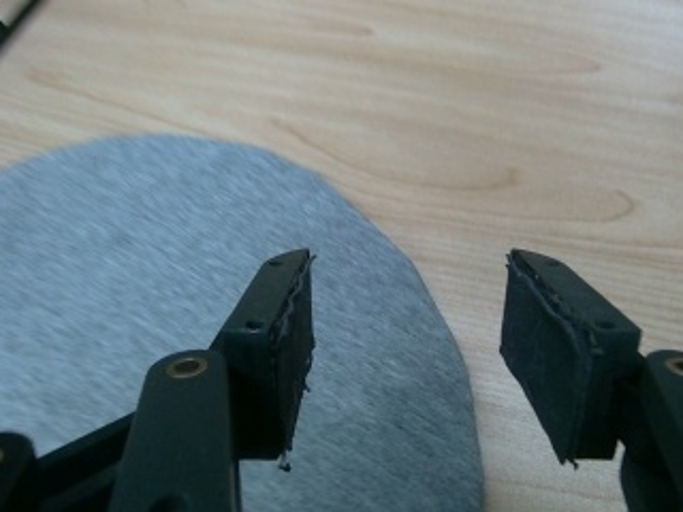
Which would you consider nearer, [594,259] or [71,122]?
[594,259]

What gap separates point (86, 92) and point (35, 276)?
0.086m

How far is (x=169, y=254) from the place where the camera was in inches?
6.58

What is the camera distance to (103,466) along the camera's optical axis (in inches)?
2.52

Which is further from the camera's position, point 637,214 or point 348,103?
point 348,103

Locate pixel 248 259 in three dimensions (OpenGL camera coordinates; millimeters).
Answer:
(-32, -1, -164)

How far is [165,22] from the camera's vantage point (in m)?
0.218

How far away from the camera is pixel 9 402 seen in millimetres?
152

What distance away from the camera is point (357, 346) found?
5.86 inches

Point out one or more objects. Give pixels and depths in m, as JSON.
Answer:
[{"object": "grey hat", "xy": [112, 310], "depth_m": 0.161}]

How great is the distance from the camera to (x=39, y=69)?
0.214 m

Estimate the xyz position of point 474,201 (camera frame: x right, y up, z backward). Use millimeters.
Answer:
(49, 20, -166)

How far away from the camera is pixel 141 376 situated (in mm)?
150

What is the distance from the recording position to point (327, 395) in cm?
14.3

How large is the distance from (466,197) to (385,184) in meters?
0.030

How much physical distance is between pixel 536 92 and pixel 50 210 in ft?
0.632

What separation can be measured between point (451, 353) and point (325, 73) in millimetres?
127

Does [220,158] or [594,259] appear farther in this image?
[220,158]
